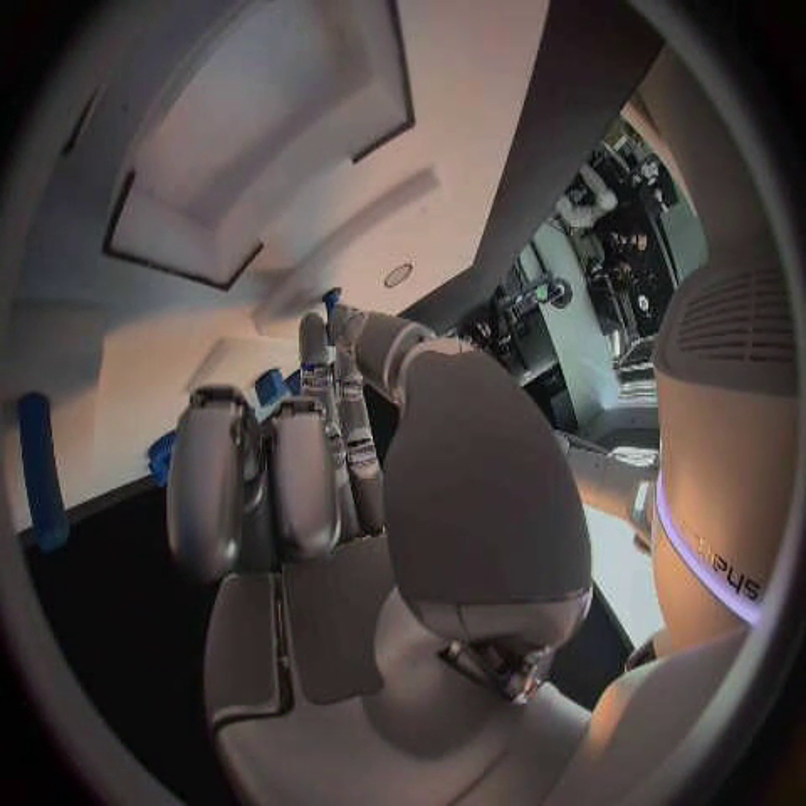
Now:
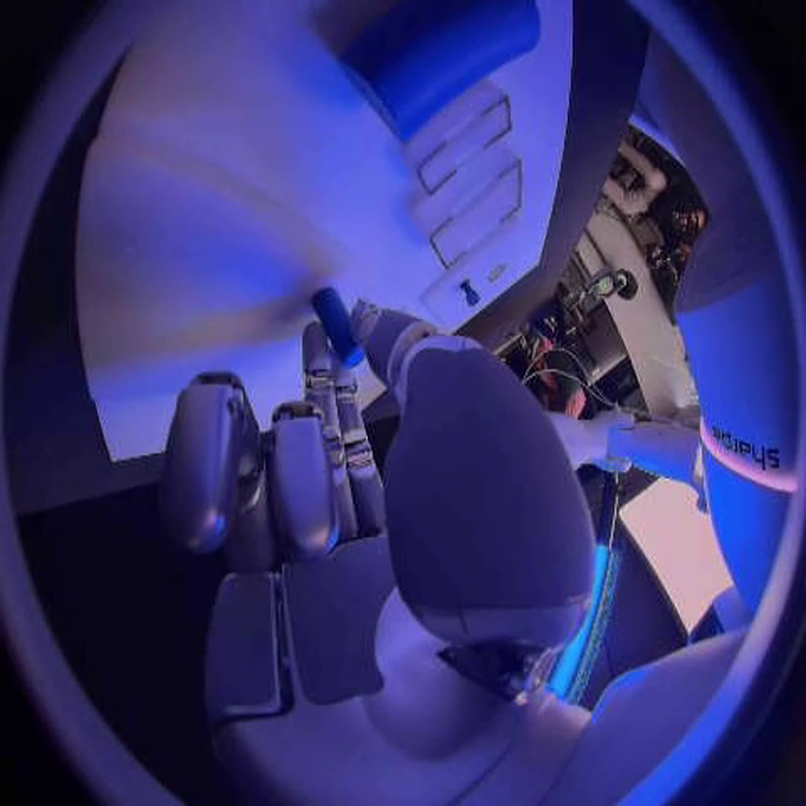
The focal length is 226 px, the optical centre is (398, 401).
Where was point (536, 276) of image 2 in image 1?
[470, 277]
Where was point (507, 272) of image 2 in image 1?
[425, 272]
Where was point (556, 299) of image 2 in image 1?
[491, 302]
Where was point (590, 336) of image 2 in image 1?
[523, 339]
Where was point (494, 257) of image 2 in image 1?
[393, 248]
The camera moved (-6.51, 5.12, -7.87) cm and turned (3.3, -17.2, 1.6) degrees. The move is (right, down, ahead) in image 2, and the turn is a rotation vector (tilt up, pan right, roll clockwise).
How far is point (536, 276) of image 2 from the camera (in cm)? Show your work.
In image 1: (470, 277)
Lens distortion: too large to triangulate
Depth by eye ≈ 33.1 cm
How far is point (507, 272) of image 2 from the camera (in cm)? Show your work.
In image 1: (425, 272)
Lens distortion: too large to triangulate
Depth by eye ≈ 25.3 cm
